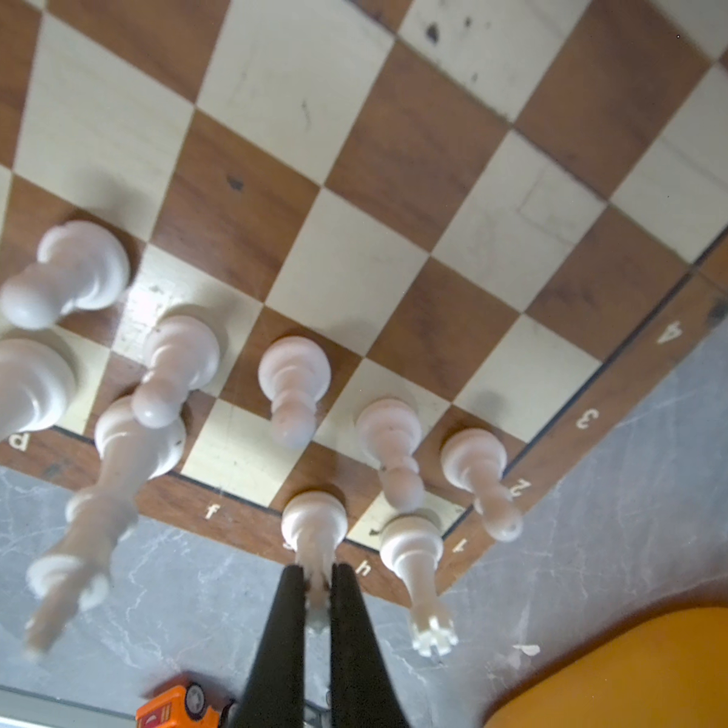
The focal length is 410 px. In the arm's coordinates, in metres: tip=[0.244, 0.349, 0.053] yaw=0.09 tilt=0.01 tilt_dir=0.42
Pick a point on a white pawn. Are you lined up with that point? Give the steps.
White pawn: pixel (77, 274)
Going straight down, the gripper lands at: (312, 527)
Gap right in the image ≈ -0.041 m
Gap up in the image ≈ 0.067 m
Image right, in the arm's axes = (cos(yaw), sin(yaw)) = (cos(0.09), sin(0.09)) = (0.996, 0.090)
Image up, in the arm's axes = (-sin(yaw), cos(yaw)) = (-0.090, 0.996)
Move = gap right · image right + gap up · image up = -0.041 · (0.996, 0.090) + 0.067 · (-0.090, 0.996) = (-0.047, 0.063) m
Target = tip + move = (0.244, 0.349) + (-0.047, 0.063) = (0.197, 0.412) m
Length of the move = √((-0.047)² + 0.063²) = 0.079 m
Lined up (within 0.02 m)? 0.079 ≥ 0.02, so no
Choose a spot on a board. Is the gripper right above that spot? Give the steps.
Board: pixel (490, 193)
Going straight down, the gripper lands at: (312, 527)
Gap right in the image ≈ 0.035 m
Gap up in the image ≈ 0.078 m
Image right, in the arm's axes = (cos(yaw), sin(yaw)) = (cos(0.09), sin(0.09)) = (0.996, 0.090)
Image up, in the arm's axes = (-sin(yaw), cos(yaw)) = (-0.090, 0.996)
Move = gap right · image right + gap up · image up = 0.035 · (0.996, 0.090) + 0.078 · (-0.090, 0.996) = (0.028, 0.081) m
Target = tip + move = (0.244, 0.349) + (0.028, 0.081) = (0.272, 0.430) m
Length of the move = √(0.028² + 0.081²) = 0.086 m
Lined up (within 0.02 m)? 0.086 ≥ 0.02, so no
